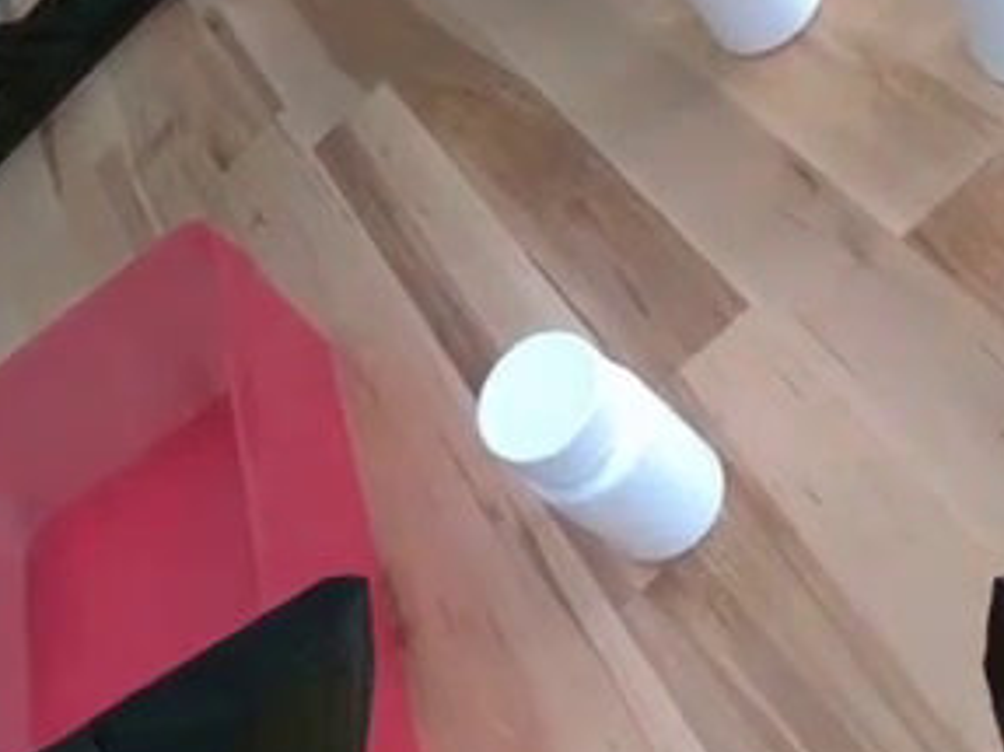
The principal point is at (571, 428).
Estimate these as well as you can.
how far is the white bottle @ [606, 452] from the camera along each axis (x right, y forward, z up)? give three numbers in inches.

(0.2, 11.0, -0.3)

